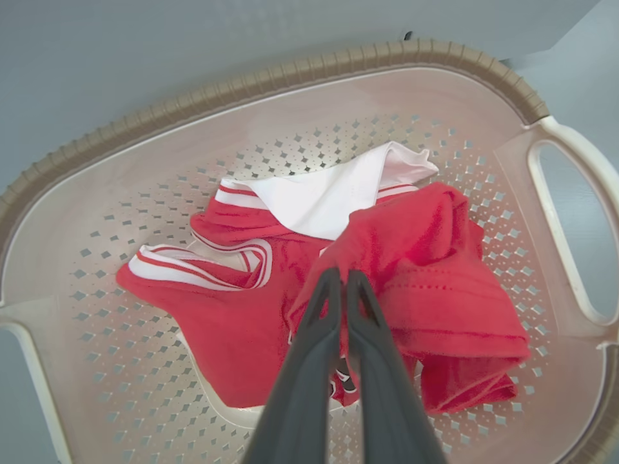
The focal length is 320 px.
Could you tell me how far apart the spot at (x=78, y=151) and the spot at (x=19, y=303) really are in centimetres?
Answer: 8.5 cm.
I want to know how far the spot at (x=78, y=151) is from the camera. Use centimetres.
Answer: 15.2 cm.
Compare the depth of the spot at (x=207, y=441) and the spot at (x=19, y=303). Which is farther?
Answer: The spot at (x=207, y=441).
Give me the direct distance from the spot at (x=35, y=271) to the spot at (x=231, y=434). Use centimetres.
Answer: 15.7 cm.
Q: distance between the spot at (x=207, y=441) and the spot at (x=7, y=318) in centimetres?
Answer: 14.0 cm.
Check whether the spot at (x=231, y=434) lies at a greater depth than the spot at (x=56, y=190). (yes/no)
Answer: Yes.
